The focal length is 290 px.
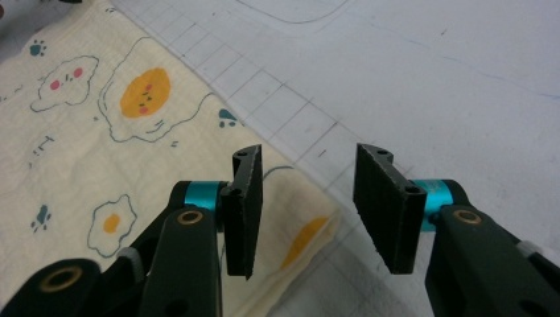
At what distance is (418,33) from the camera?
0.146 metres

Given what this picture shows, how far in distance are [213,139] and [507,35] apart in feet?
0.478

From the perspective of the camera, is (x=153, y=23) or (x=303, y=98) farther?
(x=153, y=23)

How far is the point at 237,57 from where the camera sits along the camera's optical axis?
0.175 m

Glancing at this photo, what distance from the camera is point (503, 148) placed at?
0.360 ft

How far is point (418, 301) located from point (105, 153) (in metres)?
0.175

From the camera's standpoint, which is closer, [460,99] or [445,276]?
[445,276]

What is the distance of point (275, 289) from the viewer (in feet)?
0.359

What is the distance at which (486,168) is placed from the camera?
108 millimetres

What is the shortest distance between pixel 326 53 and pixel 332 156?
0.063 meters

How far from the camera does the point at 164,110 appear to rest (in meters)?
0.157

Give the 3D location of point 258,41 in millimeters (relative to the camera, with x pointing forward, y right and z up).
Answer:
(176, -13, 72)

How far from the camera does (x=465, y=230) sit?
0.061 m

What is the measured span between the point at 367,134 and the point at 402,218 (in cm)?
6.6

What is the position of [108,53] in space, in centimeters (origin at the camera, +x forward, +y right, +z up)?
(21.5, -12.8, 7.9)

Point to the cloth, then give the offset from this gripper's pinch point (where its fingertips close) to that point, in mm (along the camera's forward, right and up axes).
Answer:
(99,132), offset (67, -122, 23)

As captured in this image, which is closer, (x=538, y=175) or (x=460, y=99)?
(x=538, y=175)

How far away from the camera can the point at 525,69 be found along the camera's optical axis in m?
0.122
